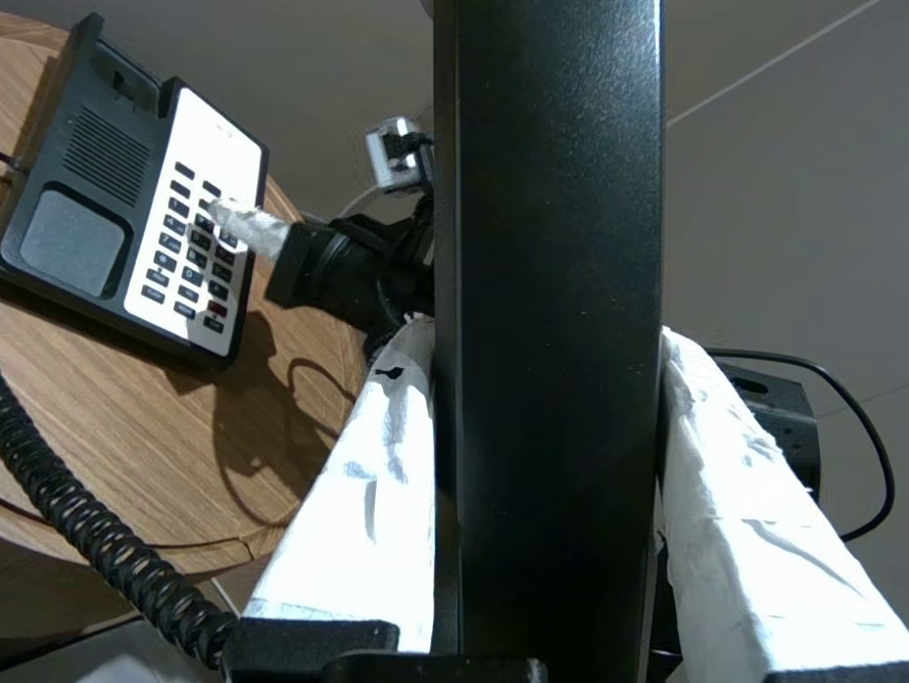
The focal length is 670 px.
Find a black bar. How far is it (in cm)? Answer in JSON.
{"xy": [544, 64], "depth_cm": 11.4}
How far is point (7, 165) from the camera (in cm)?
39.5
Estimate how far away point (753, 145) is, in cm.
101.0
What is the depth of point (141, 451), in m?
0.41
